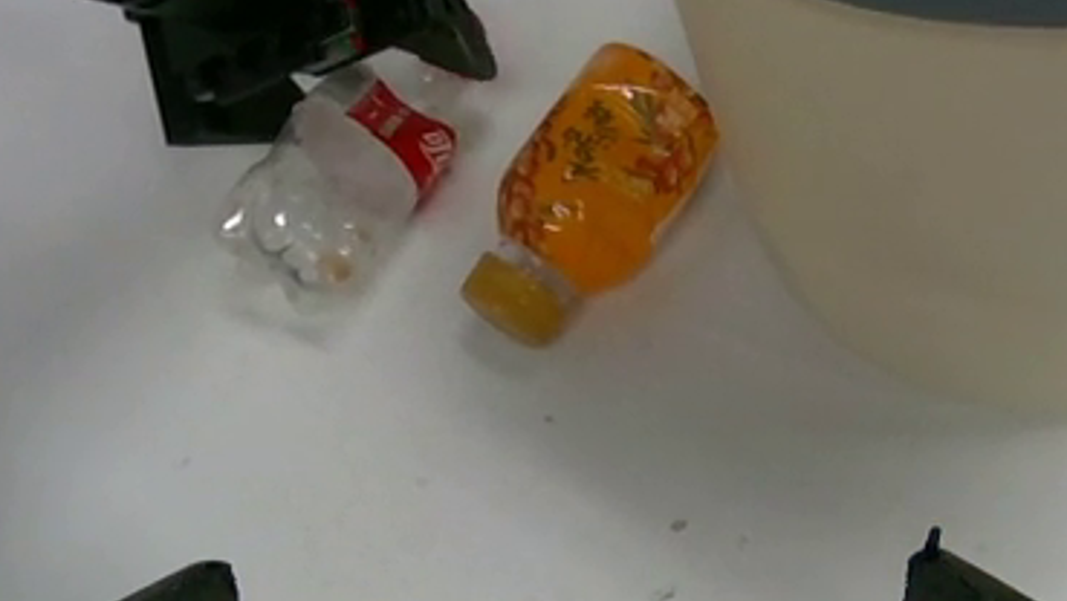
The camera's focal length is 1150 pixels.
**which one's actually smaller, the yellow cap at 524,296 or the bottle at 620,151?**
yellow cap

**Toward the bottle at 620,151, does the yellow cap at 524,296 need to move up or down in the image?**
up

